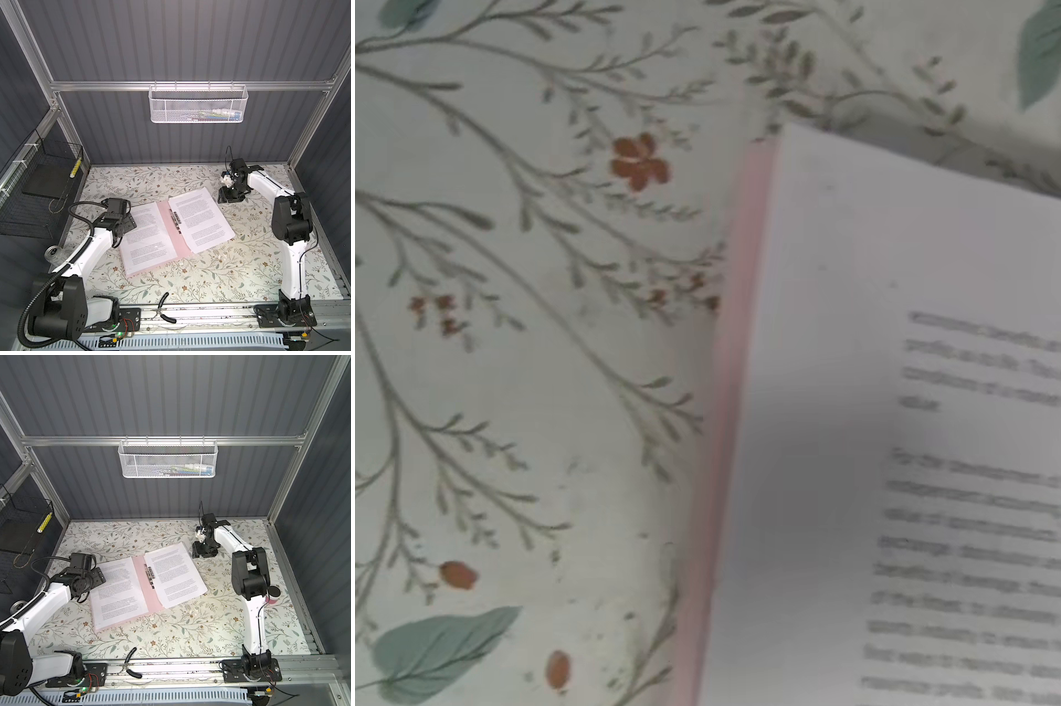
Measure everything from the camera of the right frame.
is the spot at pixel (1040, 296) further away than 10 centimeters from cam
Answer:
Yes
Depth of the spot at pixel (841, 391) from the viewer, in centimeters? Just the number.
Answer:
18.1
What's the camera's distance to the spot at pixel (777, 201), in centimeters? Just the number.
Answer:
19.5
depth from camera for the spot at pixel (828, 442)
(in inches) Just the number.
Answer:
7.0
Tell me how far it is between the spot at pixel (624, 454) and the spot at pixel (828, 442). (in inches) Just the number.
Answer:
1.9
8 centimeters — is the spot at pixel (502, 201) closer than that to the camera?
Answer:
No
